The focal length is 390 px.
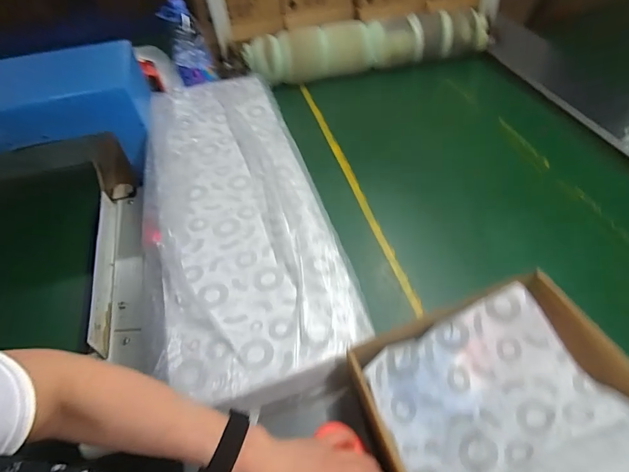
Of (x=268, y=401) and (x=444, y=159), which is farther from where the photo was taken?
(x=444, y=159)

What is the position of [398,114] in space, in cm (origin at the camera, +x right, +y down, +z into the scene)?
(29.4, -42.4, 135.2)

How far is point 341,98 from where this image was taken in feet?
4.590

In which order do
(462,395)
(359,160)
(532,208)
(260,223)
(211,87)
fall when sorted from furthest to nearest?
(359,160) → (211,87) → (532,208) → (260,223) → (462,395)

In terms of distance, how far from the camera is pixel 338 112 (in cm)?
140.2

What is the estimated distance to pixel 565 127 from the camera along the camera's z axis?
1001 millimetres

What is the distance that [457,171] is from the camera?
1.107 m

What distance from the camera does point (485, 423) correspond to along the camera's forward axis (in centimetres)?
47.8

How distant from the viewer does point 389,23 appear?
122.6cm

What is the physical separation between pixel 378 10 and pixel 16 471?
1.385 m

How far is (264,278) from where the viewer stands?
2.124 ft

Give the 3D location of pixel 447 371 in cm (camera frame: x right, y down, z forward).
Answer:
(17.7, 18.1, 50.6)

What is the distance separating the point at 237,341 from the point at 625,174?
3.130 ft

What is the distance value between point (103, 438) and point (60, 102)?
76.8cm

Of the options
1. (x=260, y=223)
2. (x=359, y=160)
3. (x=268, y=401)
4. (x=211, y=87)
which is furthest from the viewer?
(x=359, y=160)

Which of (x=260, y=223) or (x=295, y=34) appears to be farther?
(x=295, y=34)

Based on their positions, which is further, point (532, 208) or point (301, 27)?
point (301, 27)

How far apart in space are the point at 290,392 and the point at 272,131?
602mm

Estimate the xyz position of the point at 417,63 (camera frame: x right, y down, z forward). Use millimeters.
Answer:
(356, -597, 1328)

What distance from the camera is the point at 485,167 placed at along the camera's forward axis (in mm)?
1040

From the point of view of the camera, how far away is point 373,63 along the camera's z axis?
132.8 centimetres

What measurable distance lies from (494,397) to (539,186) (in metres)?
0.655

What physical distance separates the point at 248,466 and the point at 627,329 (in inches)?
32.99
